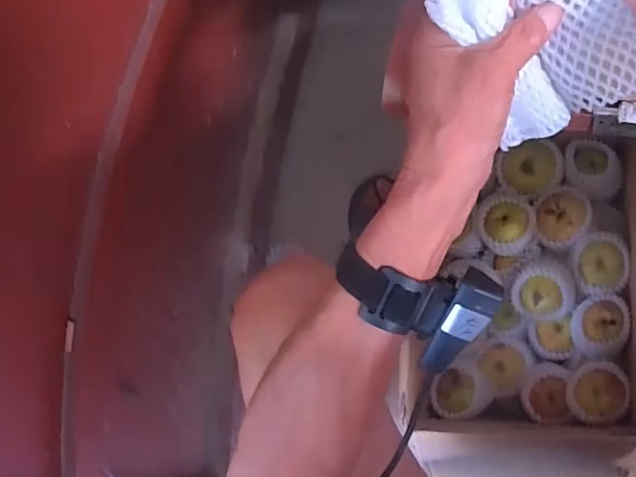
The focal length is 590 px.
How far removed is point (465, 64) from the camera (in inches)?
12.09

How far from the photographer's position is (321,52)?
1.041 metres

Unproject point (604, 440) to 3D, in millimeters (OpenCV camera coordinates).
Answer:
(290, 222, 549)

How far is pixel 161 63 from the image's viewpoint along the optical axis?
2.328ft

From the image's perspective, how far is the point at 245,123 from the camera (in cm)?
96.2

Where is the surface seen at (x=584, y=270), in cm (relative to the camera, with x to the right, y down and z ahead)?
(32.4, 4.1, 66.8)

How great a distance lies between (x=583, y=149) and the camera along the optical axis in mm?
703

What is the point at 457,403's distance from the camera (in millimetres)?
693

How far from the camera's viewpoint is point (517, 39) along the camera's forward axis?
305mm

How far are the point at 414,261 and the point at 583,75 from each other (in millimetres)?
158

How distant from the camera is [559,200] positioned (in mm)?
687

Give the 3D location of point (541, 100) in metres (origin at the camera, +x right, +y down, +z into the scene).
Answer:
(0.136, -0.087, 0.340)

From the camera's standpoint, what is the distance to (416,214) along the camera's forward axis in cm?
32.4
